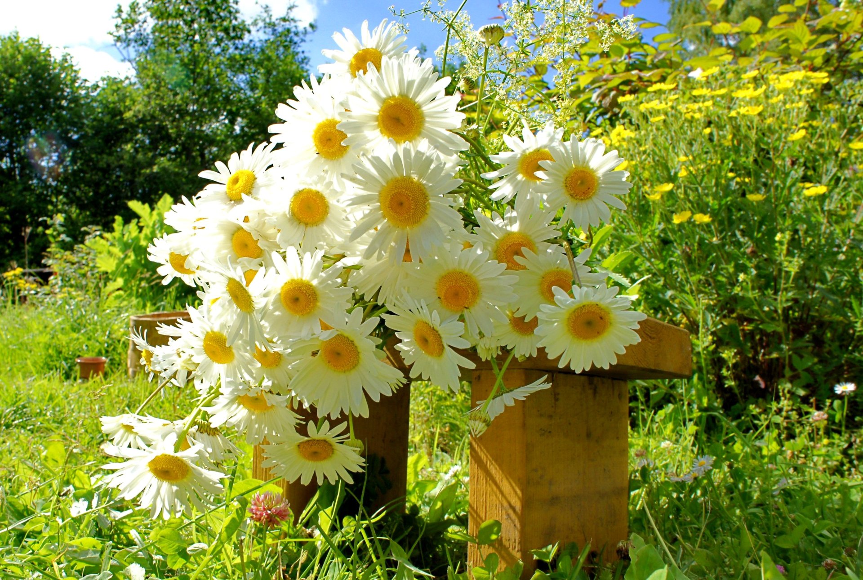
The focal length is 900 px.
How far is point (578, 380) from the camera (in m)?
0.748
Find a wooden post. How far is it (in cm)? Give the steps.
Pixel: (375, 440)
Edges: (283, 495), (409, 414)
Apparent size = √((409 − 283)² + (495 − 414)²) = 150 px
Real size ≈ 14.5 cm
Depth = focal length × real size / apparent size = 900 × 14.5 / 150 = 87.0 cm
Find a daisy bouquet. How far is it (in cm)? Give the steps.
Pixel: (370, 271)
Edges: (111, 448), (599, 141)
Apparent size = √((599 − 111)² + (448 − 141)²) = 577 px
Real size ≈ 38.6 cm
Depth = focal length × real size / apparent size = 900 × 38.6 / 577 = 60.2 cm
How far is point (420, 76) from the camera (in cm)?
57.7
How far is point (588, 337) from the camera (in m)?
0.577
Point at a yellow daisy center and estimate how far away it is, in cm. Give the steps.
Pixel: (404, 202)
Edges: (391, 180), (418, 225)
Apparent size = √((418 − 391)² + (225 − 180)²) = 52 px
Real size ≈ 3.2 cm
Depth = focal length × real size / apparent size = 900 × 3.2 / 52 = 55.4 cm
